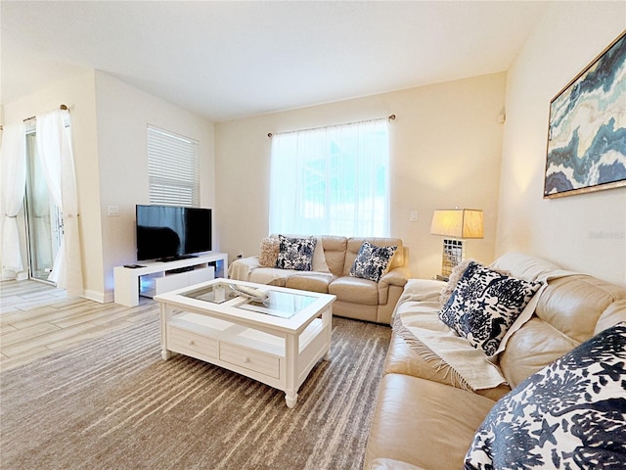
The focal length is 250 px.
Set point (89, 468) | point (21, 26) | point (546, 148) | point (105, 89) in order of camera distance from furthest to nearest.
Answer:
point (105, 89), point (21, 26), point (546, 148), point (89, 468)

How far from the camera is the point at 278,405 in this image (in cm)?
146

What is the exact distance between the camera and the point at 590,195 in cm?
132

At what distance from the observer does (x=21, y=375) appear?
5.45ft

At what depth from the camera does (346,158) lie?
135 inches

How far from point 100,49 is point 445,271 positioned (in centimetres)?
408

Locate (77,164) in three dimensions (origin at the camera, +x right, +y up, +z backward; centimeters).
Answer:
(-281, 85, -304)

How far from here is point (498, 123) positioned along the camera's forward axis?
2.77 metres

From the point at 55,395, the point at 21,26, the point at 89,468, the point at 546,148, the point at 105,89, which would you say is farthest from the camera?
the point at 105,89

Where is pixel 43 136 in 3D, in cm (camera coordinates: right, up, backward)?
(-338, 123, -320)

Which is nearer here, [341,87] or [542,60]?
[542,60]

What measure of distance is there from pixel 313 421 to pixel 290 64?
3040 millimetres

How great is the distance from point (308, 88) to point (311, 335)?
285cm

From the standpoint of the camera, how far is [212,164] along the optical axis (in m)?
4.40

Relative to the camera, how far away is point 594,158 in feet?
4.16

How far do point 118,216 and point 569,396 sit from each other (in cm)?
393

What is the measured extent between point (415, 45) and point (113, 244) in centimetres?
387

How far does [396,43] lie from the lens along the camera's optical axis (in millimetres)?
2285

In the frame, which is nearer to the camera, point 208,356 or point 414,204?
point 208,356

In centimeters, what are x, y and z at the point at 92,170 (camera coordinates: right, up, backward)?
(-254, 74, -293)

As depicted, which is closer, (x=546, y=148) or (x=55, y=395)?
(x=55, y=395)

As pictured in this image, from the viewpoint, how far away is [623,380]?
1.74 ft

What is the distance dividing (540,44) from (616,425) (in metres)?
2.61
